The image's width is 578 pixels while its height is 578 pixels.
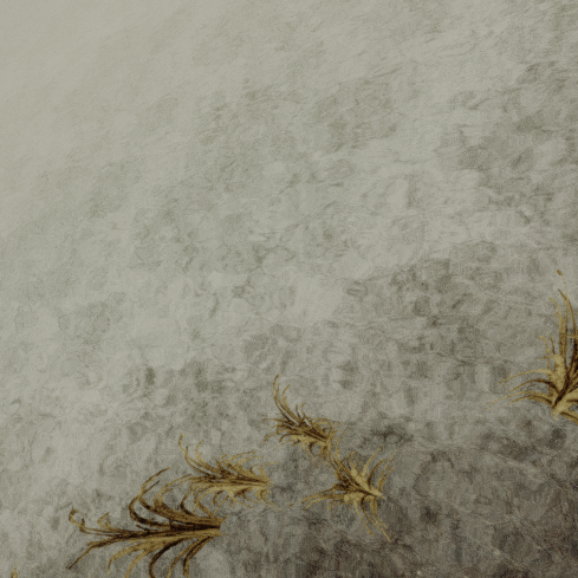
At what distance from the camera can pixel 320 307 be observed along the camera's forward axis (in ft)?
14.8

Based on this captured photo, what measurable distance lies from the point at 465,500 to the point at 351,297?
221 cm

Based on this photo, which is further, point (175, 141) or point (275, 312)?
point (175, 141)

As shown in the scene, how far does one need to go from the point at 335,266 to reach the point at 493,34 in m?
3.84

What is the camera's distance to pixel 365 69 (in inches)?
244

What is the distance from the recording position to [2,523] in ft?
15.9

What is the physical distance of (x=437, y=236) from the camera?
171 inches

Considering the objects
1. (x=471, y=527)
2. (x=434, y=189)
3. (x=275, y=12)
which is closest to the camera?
(x=471, y=527)

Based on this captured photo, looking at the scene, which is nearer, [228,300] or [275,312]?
[275,312]

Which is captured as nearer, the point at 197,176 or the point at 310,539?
the point at 310,539

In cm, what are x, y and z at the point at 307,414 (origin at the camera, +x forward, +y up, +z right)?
(394, -133, 19)

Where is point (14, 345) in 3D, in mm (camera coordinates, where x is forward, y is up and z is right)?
(6678, -1065, -5106)

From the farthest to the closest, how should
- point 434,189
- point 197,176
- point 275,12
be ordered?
1. point 275,12
2. point 197,176
3. point 434,189

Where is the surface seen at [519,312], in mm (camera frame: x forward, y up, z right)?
(3628, -232, 2117)

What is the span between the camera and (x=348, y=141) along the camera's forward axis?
5.62m

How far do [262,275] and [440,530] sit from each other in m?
3.35

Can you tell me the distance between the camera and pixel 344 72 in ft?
20.9

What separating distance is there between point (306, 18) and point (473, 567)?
883 centimetres

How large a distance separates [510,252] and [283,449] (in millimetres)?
3040

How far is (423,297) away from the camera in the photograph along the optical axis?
4068mm

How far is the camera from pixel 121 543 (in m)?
4.04

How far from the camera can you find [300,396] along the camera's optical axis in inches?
160

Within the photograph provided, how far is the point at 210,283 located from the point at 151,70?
7328 millimetres
